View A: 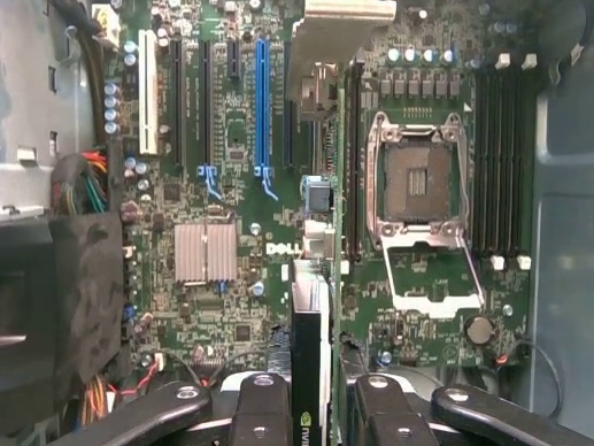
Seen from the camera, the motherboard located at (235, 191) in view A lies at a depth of 335 mm.
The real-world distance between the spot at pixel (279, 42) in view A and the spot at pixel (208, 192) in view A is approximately 121 mm.
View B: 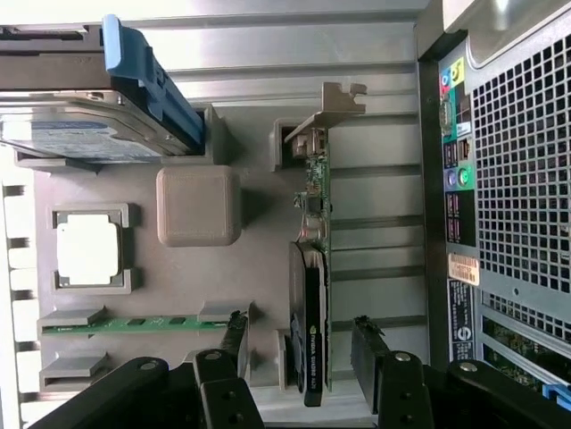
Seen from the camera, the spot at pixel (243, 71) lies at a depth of 266 mm.
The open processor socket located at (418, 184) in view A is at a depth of 340 mm.
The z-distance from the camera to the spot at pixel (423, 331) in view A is 353 mm.
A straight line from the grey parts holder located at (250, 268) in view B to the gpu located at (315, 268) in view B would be 91 mm long.
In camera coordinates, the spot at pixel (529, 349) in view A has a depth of 353 mm.
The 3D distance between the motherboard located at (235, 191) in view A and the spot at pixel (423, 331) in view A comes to 179 mm.
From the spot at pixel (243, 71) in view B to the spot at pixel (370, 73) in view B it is 98 mm.
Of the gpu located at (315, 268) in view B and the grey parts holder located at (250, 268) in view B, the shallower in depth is the gpu.
